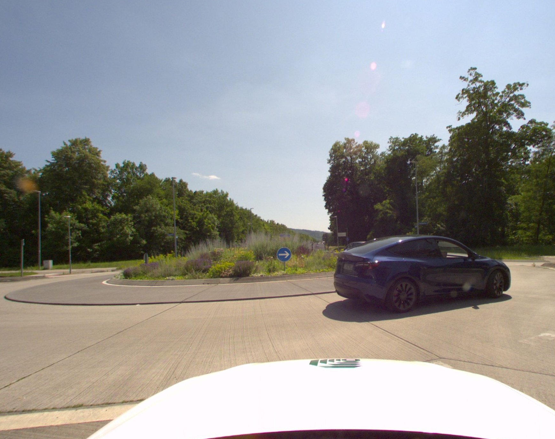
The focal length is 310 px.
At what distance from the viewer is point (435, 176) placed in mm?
42926

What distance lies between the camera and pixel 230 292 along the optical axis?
368 inches

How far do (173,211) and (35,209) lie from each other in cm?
1835

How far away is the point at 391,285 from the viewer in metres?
6.11

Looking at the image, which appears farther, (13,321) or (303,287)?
(303,287)

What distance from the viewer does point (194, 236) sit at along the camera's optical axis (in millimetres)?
59667

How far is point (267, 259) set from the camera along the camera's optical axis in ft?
50.0

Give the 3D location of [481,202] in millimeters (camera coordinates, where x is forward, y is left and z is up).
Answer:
(29430, -21340, 1863)

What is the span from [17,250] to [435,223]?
172 feet

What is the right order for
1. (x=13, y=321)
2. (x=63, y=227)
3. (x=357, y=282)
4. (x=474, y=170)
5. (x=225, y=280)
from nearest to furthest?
1. (x=357, y=282)
2. (x=13, y=321)
3. (x=225, y=280)
4. (x=474, y=170)
5. (x=63, y=227)

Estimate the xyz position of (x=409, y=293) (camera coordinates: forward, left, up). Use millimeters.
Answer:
(6082, -2788, -1534)

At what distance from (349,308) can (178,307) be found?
403cm

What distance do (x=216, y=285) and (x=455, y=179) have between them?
3161 centimetres

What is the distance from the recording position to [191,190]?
7197 cm

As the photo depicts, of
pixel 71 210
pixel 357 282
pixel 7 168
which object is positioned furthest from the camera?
pixel 7 168

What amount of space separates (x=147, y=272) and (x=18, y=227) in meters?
47.0

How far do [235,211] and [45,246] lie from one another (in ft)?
131

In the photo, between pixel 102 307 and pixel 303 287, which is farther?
pixel 303 287

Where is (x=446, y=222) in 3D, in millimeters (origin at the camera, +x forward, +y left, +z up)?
(35849, -21225, -299)

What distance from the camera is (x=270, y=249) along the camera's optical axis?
16513 mm

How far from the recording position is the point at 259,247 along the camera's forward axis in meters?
16.2

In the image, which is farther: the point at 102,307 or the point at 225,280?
the point at 225,280

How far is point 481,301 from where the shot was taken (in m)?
6.36
